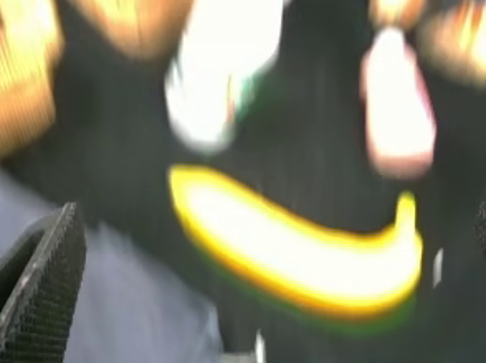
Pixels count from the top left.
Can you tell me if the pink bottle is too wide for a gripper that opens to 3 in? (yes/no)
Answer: No.
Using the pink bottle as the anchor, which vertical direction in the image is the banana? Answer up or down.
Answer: Down.
